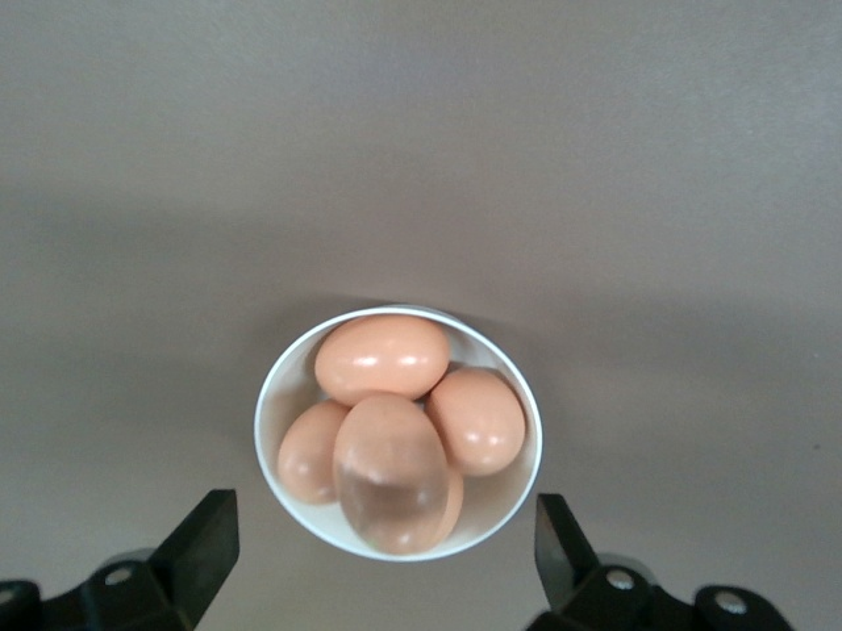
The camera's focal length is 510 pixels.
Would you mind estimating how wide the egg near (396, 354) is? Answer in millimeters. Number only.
31
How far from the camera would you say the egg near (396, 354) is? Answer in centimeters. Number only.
20.8
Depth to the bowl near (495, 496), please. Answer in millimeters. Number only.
225
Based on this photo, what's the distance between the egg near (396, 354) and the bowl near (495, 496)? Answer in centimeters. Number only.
7.9
